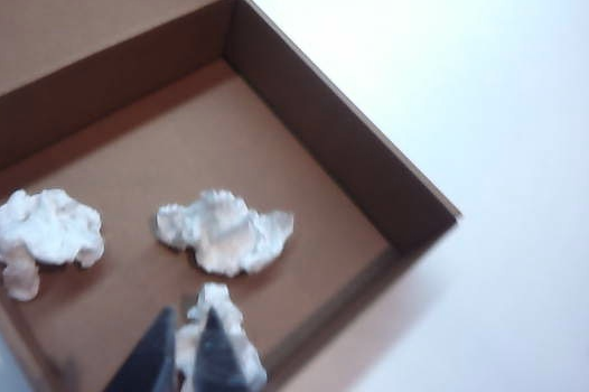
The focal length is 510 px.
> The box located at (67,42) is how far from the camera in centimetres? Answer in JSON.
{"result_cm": 27.4}
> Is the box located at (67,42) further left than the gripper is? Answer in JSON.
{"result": true}
